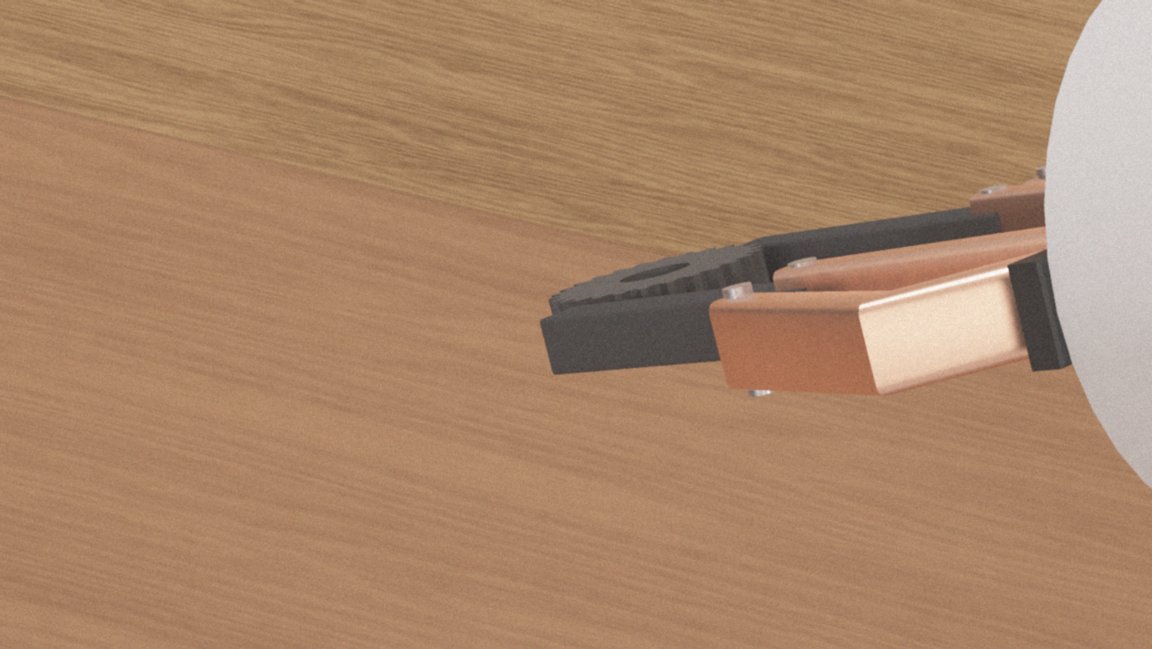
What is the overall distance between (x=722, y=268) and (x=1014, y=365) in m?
0.289

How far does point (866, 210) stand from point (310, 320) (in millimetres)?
1085

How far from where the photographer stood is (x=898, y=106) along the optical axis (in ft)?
6.325

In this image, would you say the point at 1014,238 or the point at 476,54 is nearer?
the point at 1014,238

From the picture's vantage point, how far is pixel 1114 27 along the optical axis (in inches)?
17.94

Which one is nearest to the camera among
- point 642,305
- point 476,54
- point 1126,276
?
point 1126,276

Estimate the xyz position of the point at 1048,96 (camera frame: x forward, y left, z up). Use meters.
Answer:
(1.929, -0.274, 0.132)

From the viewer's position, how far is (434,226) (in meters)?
0.851

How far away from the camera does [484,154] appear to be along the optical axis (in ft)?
6.298

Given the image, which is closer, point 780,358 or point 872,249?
point 780,358

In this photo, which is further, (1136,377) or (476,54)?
(476,54)

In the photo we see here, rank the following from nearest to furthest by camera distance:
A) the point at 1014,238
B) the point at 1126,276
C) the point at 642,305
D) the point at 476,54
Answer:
the point at 1126,276 → the point at 1014,238 → the point at 642,305 → the point at 476,54

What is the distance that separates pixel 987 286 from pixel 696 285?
9.7 cm

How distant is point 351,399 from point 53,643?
0.312 ft

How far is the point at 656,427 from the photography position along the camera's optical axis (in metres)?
0.825

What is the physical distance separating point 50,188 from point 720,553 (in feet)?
0.655

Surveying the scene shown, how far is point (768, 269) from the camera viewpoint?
1.884ft

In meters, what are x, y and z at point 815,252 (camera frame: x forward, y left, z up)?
(0.565, -0.041, 0.012)

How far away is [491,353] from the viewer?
83.5 cm

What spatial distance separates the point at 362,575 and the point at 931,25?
119.7 centimetres

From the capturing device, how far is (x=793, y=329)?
18.77 inches

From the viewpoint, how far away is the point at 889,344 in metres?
0.460

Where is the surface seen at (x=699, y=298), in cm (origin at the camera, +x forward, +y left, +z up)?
(52.3, -1.9, 0.4)
